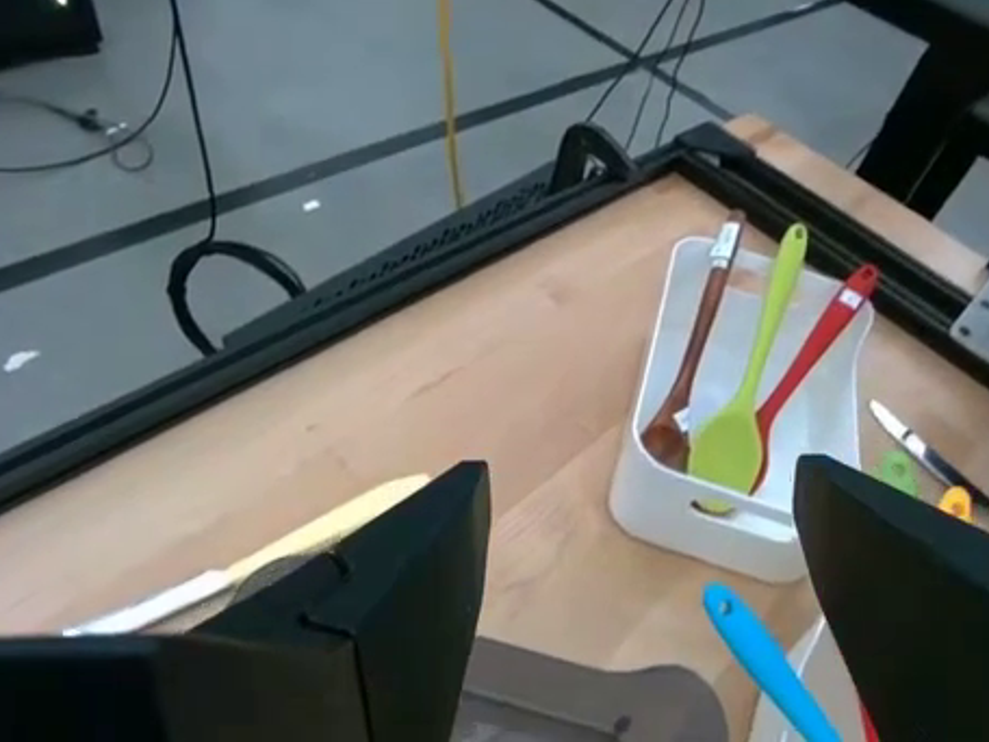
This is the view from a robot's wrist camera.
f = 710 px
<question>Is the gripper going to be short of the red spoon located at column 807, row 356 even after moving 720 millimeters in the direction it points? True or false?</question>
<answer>false</answer>
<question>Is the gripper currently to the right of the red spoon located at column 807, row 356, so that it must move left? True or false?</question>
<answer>false</answer>
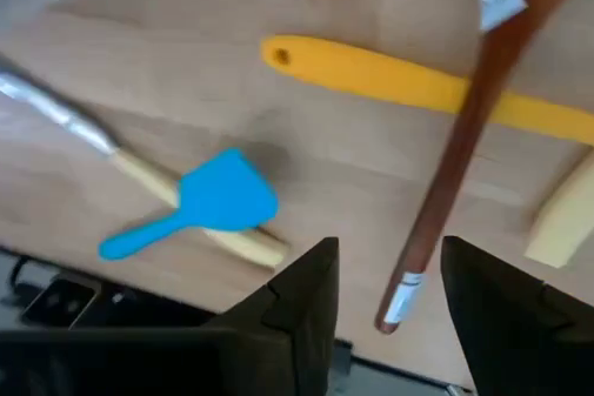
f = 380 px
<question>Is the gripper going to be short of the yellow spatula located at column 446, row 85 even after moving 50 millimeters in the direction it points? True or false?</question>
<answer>false</answer>
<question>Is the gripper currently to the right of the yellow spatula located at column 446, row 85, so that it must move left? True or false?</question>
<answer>false</answer>
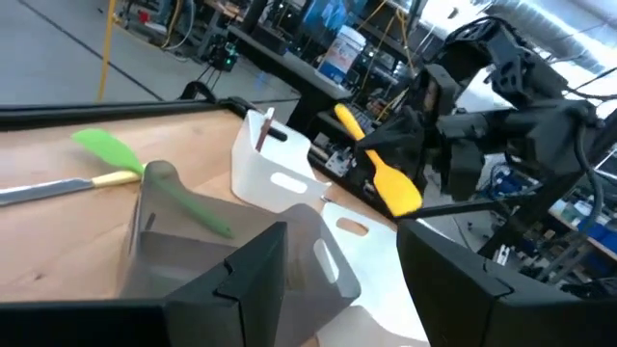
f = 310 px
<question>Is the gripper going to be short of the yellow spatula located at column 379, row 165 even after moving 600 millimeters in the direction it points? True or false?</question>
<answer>false</answer>
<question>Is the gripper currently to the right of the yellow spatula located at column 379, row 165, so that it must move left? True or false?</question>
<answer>false</answer>
